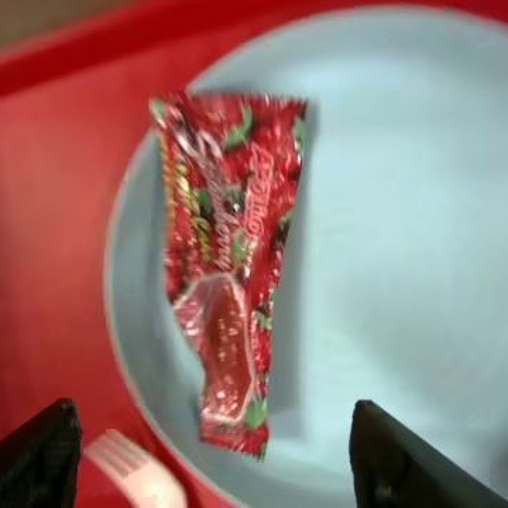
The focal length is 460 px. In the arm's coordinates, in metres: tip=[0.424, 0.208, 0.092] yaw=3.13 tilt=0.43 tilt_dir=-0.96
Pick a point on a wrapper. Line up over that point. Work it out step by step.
Wrapper: at (226, 268)
Going straight down, the gripper lands at: (270, 328)
Gap right in the picture ≈ -0.016 m
Gap up in the picture ≈ 0.023 m
Picture right, in the arm's axes = (cos(yaw), sin(yaw)) = (cos(3.13), sin(3.13)) = (-1.000, 0.012)
Picture up, in the arm's axes = (-sin(yaw), cos(yaw)) = (-0.012, -1.000)
Move = gap right × picture right + gap up × picture up = -0.016 × (-1.000, 0.012) + 0.023 × (-0.012, -1.000) = (0.016, -0.023) m
Target = tip + move = (0.424, 0.208) + (0.016, -0.023) = (0.440, 0.185) m
Length of the move = √(0.016² + (-0.023)²) = 0.028 m
Already lined up (within 0.02 m)? 0.028 ≥ 0.02, so no
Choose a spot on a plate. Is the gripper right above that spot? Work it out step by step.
Plate: at (445, 242)
Going straight down, the gripper lands at: (270, 328)
Gap right in the picture ≈ 0.061 m
Gap up in the picture ≈ 0.034 m
Picture right, in the arm's axes = (cos(yaw), sin(yaw)) = (cos(3.13), sin(3.13)) = (-1.000, 0.012)
Picture up, in the arm's axes = (-sin(yaw), cos(yaw)) = (-0.012, -1.000)
Move = gap right × picture right + gap up × picture up = 0.061 × (-1.000, 0.012) + 0.034 × (-0.012, -1.000) = (-0.061, -0.033) m
Target = tip + move = (0.424, 0.208) + (-0.061, -0.033) = (0.363, 0.175) m
Length of the move = √((-0.061)² + (-0.033)²) = 0.069 m
Lined up (within 0.02 m)? 0.069 ≥ 0.02, so no
